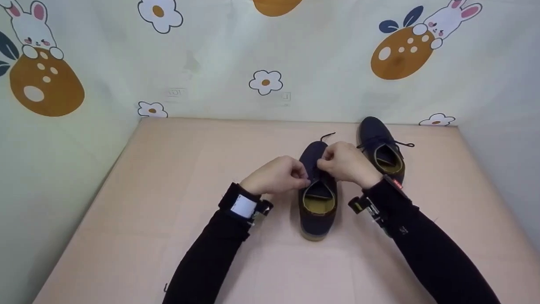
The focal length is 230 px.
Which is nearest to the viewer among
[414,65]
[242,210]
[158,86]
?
[242,210]

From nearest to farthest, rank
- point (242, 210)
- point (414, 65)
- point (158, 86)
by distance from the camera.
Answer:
point (242, 210) → point (414, 65) → point (158, 86)

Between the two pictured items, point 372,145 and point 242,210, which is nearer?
point 242,210

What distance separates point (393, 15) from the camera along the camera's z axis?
0.449m

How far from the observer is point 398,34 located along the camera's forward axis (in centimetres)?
47.9

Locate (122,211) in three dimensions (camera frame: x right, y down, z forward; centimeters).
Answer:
(-35.0, 14.1, 56.0)

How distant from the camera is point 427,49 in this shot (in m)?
0.498

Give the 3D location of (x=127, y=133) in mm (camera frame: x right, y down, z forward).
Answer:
(-413, -53, 680)

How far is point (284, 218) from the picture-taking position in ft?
1.752

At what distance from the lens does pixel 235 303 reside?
431 mm

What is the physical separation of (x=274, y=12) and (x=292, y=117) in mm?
327

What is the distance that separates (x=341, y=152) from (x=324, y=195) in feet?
0.388

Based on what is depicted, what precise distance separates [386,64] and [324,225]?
1.327ft

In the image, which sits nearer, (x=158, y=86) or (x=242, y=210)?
(x=242, y=210)

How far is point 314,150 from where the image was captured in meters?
0.606

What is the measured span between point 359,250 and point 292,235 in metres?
0.143

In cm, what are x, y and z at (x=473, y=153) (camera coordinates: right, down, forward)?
(57.2, 0.5, 62.8)

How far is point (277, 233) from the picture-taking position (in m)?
0.510

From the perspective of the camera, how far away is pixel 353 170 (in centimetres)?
41.0

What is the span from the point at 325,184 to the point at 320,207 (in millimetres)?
60

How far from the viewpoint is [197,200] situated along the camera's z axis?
561 millimetres

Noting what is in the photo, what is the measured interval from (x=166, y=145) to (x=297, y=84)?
0.407 metres
